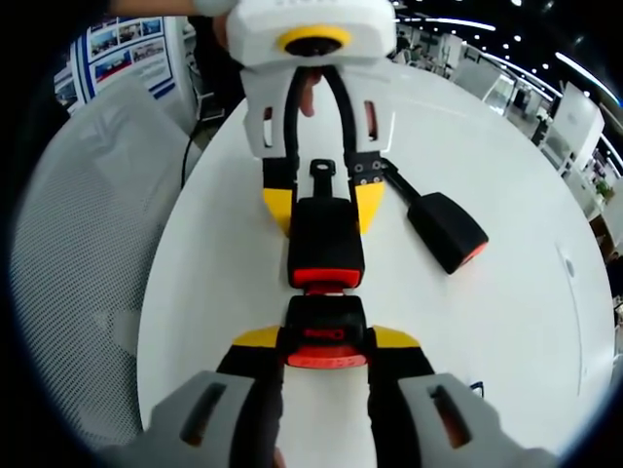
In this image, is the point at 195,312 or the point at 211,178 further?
the point at 211,178

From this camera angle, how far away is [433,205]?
0.163m

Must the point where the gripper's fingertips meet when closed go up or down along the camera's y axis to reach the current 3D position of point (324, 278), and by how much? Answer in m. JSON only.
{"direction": "up", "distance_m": 0.037}

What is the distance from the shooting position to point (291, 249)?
136 mm

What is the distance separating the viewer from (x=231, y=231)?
174 mm

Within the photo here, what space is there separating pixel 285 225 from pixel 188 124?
2176mm

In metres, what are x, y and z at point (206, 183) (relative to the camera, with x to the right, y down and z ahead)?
(-0.132, -0.065, 0.211)

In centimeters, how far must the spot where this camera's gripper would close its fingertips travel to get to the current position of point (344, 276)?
4.0

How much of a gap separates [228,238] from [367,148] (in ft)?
0.441

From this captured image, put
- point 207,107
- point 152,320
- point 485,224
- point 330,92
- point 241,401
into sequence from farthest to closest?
1. point 207,107
2. point 330,92
3. point 485,224
4. point 152,320
5. point 241,401

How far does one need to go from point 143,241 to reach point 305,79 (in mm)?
224

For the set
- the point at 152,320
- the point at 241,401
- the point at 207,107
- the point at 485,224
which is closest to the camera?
the point at 241,401

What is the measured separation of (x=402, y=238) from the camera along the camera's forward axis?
0.564 ft

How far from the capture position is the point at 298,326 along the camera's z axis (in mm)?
104

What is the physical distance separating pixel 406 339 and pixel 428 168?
23.0 centimetres

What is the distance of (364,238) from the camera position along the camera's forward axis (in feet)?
0.562

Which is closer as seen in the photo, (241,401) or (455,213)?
(241,401)

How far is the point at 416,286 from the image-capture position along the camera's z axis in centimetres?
14.7

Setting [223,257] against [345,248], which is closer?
[345,248]

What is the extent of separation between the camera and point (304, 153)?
240mm

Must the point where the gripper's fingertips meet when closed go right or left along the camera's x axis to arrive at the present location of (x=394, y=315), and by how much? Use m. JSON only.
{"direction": "right", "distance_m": 0.051}

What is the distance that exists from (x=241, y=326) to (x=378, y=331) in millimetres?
93

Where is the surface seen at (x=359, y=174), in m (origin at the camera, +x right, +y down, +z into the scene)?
(0.028, -0.044, 0.134)

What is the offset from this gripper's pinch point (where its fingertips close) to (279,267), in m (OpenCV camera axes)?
(-0.034, -0.040, 0.030)

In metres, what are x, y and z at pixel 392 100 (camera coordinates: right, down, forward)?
(0.177, -0.330, 0.390)

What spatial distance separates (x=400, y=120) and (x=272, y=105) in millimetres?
314

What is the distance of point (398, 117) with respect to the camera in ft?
1.073
